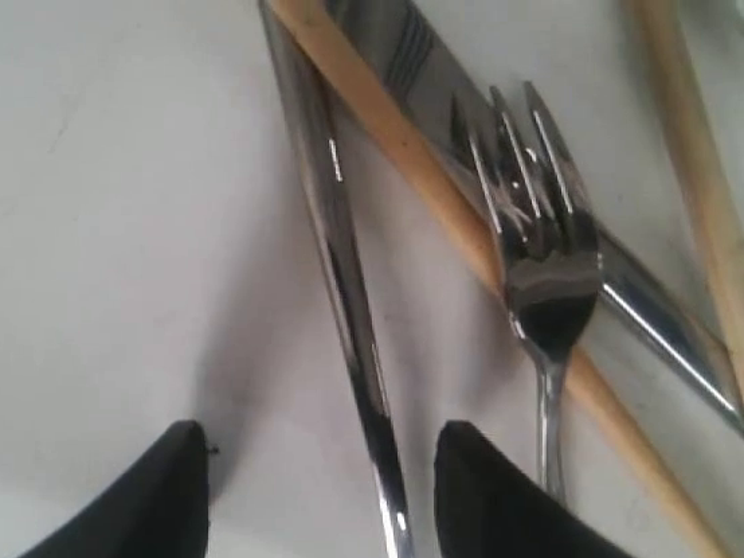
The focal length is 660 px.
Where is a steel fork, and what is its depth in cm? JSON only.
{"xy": [545, 234], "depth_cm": 12.0}
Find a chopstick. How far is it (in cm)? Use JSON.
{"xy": [692, 144], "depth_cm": 12.9}
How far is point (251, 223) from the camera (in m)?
0.123
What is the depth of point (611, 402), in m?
0.134
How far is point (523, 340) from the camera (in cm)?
12.5
